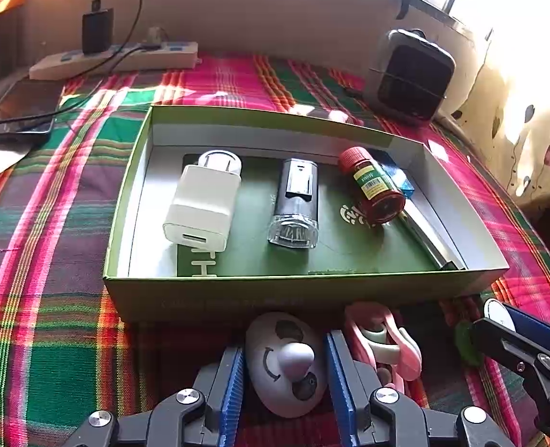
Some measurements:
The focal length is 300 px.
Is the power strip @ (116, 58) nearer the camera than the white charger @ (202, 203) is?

no

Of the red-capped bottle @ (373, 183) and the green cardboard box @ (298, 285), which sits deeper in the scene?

red-capped bottle

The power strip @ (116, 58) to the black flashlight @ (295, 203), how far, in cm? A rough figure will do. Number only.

35

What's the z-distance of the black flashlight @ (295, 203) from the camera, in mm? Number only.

166

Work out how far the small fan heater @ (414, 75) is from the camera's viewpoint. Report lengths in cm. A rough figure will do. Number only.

34

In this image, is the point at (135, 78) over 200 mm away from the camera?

yes

